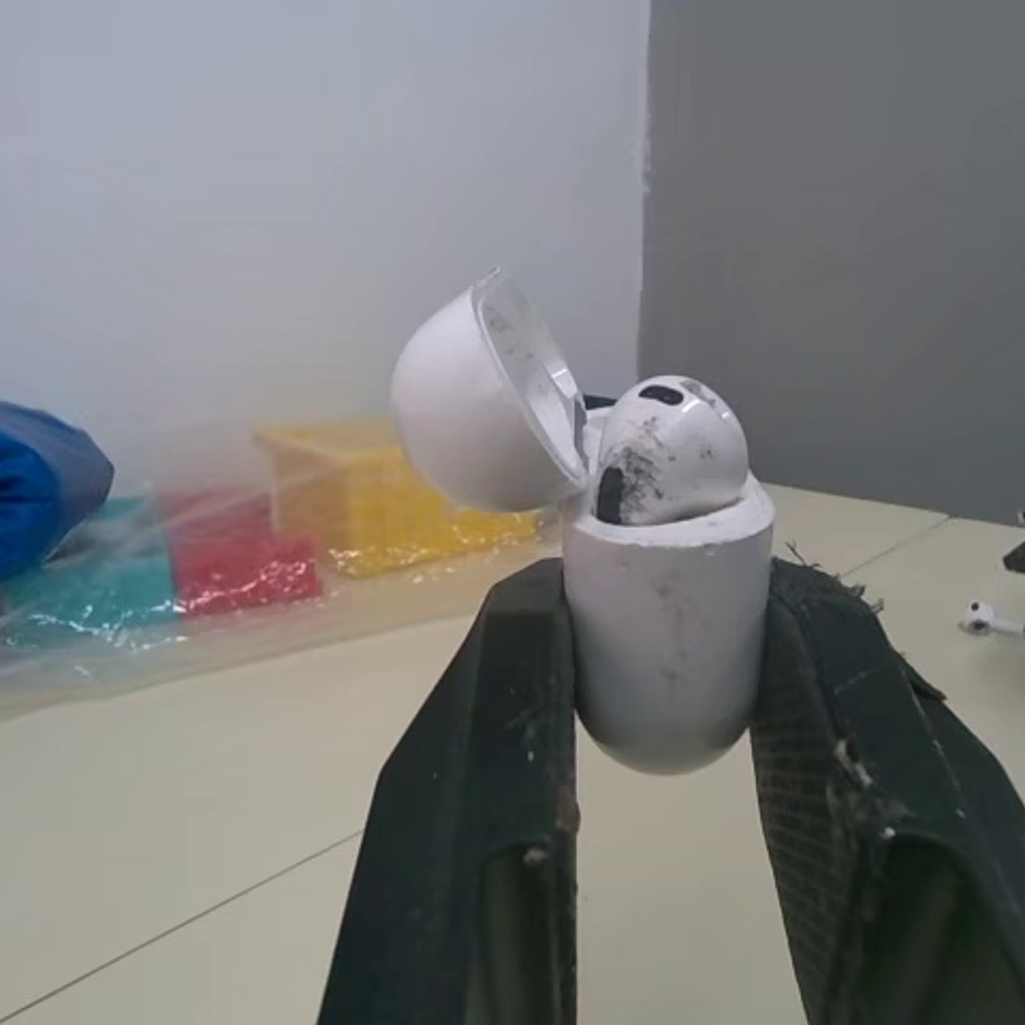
<question>How far into the scene is the lid, counting from the camera?
Options: 0.07 metres | 0.15 metres | 0.03 metres | 0.33 metres</question>
<answer>0.07 metres</answer>
<question>Planning a pinch grasp: is the lid narrower than the 0.04 metres finger gap?
Options: Yes | No</question>
<answer>Yes</answer>
